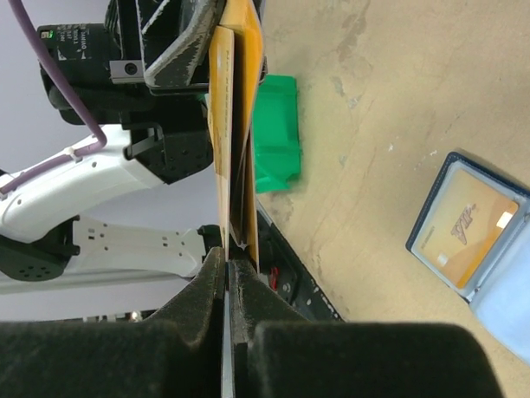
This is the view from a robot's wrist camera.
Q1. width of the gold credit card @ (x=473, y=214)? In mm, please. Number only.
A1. 54

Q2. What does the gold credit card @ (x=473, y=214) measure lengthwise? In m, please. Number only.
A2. 0.082

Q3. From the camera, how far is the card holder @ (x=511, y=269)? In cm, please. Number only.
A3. 26.6

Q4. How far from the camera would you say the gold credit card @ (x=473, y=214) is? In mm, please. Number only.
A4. 290

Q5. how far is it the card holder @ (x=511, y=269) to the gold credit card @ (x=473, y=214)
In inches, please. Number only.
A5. 1.9

